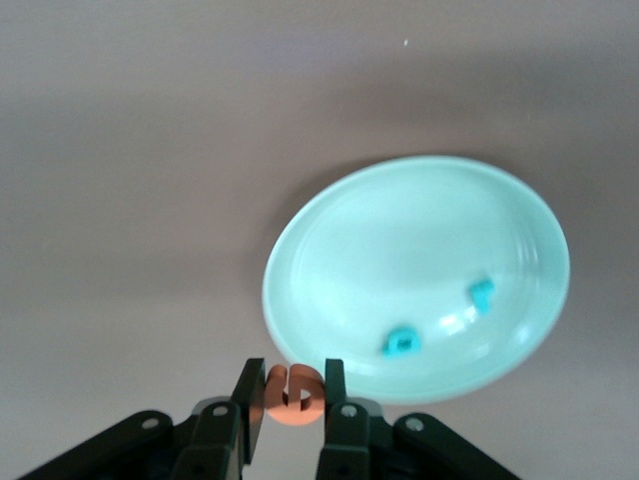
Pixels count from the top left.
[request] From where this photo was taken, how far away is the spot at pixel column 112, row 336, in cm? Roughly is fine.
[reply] About 31 cm
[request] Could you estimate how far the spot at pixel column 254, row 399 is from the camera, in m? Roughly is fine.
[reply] About 0.14 m
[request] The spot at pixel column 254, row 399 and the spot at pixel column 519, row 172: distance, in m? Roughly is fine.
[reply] About 0.20 m
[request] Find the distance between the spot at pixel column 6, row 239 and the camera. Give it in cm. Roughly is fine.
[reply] About 27 cm
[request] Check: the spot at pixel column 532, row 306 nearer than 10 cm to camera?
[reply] No
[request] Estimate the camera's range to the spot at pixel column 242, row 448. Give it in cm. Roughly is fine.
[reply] About 12 cm
